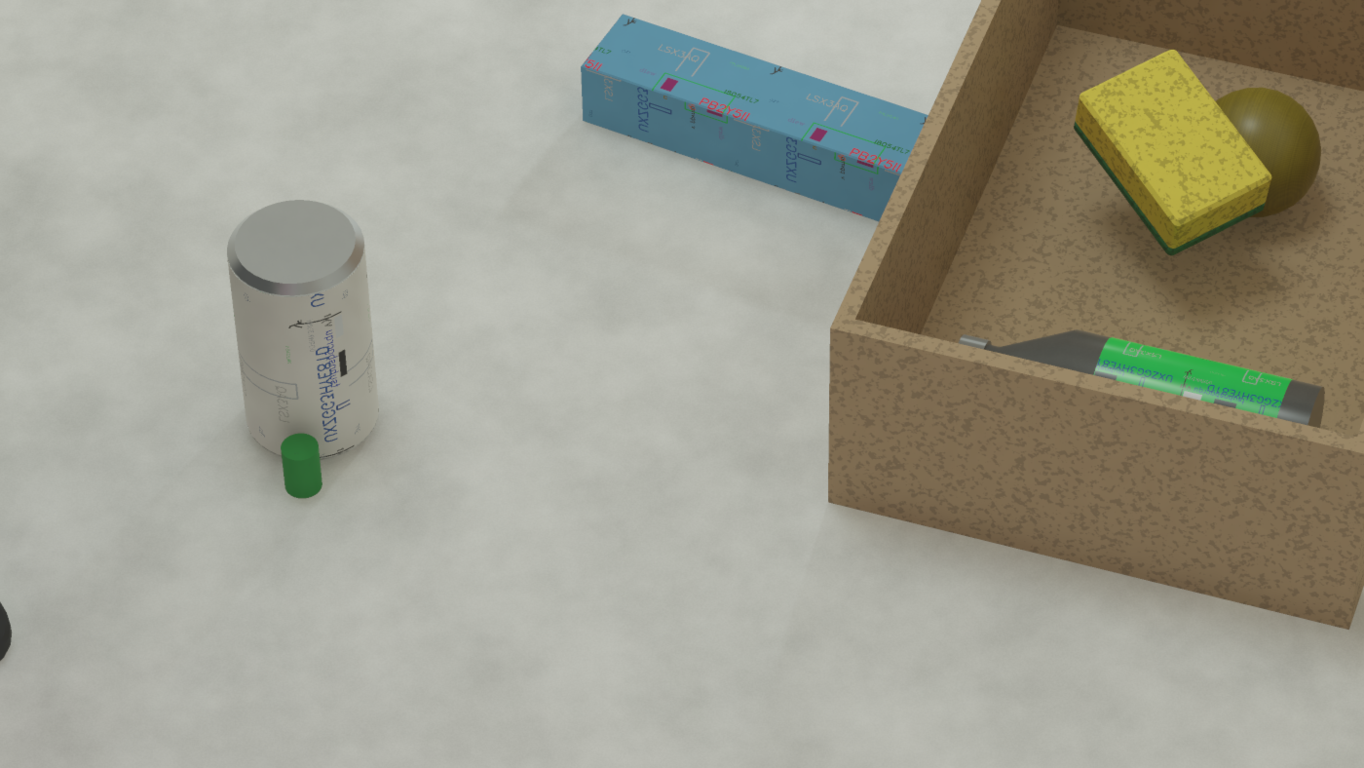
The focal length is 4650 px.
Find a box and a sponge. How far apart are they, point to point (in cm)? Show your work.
Box: pixel (748, 116), depth ≈ 240.7 cm
Sponge: pixel (1172, 152), depth ≈ 232.5 cm
Gap across the image ≈ 21.2 cm
Depth gap = 240.7 - 232.5 = 8.2 cm
Total distance = sqrt(gap across the image^2 + depth gap^2) = sqrt(21.2^2 + 8.2^2) = 22.7 cm
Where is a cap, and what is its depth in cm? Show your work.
Location: (301, 466)
Edge pixels: (298, 434), (305, 497)
Apparent span = sqrt((305 - 298)^2 + (497 - 434)^2) = 63 px
Actual span ≈ 3.2 cm
Distance = focal length * actual span / apparent span = 4650 * 3.2 / 63 = 236.2 cm
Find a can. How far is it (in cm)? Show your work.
Location: (304, 326)
Edge pixels: (291, 201), (312, 436)
Apparent span = sqrt((312 - 291)^2 + (436 - 201)^2) = 236 px
Actual span ≈ 11.7 cm
Distance = focal length * actual span / apparent span = 4650 * 11.7 / 236 = 230.5 cm
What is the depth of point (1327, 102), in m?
2.463
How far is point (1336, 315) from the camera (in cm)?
235.2
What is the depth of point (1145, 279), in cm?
237.2
